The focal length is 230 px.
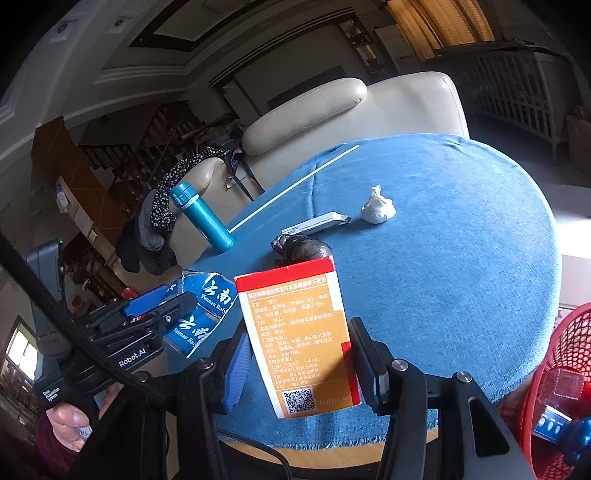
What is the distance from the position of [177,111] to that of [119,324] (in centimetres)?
480.3

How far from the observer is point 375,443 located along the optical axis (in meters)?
0.135

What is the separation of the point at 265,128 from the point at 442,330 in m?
0.813

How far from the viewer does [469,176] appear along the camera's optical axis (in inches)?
11.64

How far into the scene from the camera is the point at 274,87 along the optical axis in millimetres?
3408

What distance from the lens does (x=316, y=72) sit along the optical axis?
316.7 centimetres

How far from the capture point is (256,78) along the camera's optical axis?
328.6cm

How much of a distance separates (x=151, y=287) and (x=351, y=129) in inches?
70.24

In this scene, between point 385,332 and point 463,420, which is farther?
point 385,332

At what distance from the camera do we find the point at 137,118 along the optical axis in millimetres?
2577

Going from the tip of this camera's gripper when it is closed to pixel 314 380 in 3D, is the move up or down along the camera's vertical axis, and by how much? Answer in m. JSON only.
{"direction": "down", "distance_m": 0.019}

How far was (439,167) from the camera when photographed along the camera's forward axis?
1.190 feet

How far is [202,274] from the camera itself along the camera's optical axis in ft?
0.679

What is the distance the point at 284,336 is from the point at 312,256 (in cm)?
21.0

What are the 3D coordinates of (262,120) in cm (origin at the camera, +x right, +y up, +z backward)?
(-13.7, 52.1, -72.6)

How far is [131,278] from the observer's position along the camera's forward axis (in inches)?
58.60

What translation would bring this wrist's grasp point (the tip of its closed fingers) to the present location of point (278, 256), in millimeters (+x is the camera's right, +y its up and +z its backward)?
(-40, 44, -300)

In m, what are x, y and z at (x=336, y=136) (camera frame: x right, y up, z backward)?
(0.133, 0.447, -0.727)

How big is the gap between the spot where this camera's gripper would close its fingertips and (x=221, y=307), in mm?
109

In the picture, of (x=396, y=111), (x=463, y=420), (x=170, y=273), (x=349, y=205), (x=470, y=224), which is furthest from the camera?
(x=170, y=273)

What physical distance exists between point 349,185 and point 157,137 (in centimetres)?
383.2

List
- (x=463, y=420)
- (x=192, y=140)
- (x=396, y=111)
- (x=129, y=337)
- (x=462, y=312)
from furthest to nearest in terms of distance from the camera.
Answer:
(x=192, y=140) → (x=396, y=111) → (x=462, y=312) → (x=129, y=337) → (x=463, y=420)

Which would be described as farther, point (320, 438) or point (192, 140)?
point (192, 140)

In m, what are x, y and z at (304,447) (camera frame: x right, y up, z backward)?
(0.004, -0.175, -0.160)

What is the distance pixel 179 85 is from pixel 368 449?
5198 mm

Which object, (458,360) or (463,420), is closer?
(463,420)

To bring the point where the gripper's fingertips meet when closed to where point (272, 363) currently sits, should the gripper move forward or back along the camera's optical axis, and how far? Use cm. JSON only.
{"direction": "back", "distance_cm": 3.2}
